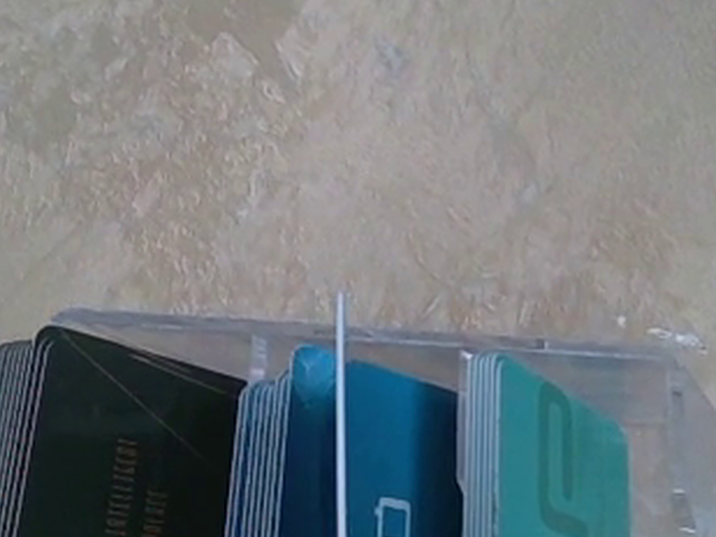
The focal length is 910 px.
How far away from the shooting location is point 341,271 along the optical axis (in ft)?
0.695

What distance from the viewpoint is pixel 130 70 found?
246 millimetres

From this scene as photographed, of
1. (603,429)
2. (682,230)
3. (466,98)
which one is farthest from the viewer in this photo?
(466,98)

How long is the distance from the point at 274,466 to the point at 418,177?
10.6 centimetres

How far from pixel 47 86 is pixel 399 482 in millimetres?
163

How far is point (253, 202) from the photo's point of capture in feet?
0.732

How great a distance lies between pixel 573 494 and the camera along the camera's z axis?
0.152m

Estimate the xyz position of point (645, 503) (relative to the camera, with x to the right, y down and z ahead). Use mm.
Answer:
(57, 47, 178)

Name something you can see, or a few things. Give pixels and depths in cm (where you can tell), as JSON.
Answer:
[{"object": "clear plastic box", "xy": [689, 480]}, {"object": "thin glossy credit cards", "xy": [390, 503], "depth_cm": 14.0}]

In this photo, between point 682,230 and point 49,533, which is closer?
point 49,533

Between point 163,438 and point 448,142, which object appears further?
point 448,142

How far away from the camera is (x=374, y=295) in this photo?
0.683 feet

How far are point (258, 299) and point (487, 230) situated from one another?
5.5 cm

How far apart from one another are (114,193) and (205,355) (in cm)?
5.2

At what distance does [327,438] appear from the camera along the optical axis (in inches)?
5.29

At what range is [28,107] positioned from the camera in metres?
0.247

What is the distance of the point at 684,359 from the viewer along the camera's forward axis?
191mm

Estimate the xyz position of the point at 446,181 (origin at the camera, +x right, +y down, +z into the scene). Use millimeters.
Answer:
(21, -20, 217)
